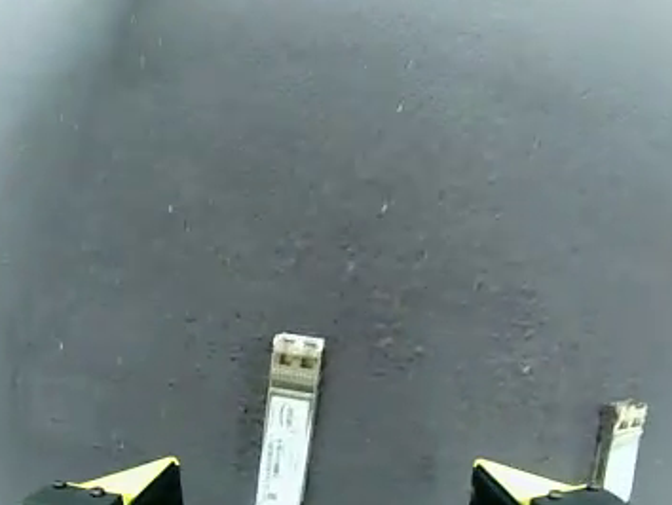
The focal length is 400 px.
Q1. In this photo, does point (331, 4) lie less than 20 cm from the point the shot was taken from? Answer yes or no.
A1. yes

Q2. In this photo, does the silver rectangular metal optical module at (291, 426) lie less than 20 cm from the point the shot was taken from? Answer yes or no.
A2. yes

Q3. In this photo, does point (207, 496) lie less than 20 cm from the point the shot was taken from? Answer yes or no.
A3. yes

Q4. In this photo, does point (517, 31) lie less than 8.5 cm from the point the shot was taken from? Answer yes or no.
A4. no

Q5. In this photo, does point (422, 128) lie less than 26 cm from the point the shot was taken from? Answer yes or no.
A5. yes

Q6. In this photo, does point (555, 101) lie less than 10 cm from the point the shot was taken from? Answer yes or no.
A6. no

